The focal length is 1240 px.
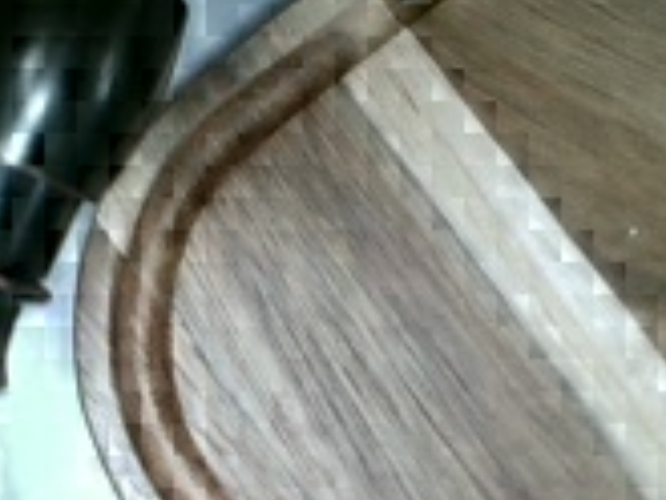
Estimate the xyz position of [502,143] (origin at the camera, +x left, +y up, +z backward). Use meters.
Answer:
(-0.029, 0.019, -0.222)

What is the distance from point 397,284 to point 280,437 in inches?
1.31

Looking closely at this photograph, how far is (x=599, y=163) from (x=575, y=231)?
1.3cm

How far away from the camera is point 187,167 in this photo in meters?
0.214

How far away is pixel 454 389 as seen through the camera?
220 millimetres

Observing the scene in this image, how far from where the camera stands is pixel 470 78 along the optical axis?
22.1 centimetres

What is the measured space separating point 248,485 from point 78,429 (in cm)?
3.1

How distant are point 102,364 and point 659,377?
0.312 ft

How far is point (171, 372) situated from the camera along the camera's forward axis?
0.214 metres

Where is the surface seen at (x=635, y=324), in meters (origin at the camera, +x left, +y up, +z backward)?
(-0.051, -0.012, -0.225)

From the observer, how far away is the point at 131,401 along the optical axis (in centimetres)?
21.4

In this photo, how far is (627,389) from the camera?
224 mm

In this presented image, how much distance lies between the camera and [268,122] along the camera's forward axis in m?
0.217

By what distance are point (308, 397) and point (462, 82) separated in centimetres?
6.1

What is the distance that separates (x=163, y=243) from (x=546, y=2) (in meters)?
0.079

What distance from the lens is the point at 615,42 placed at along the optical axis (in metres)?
0.224

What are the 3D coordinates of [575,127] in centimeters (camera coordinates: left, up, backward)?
(-4.1, 2.1, -22.3)

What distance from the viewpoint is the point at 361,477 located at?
218 mm
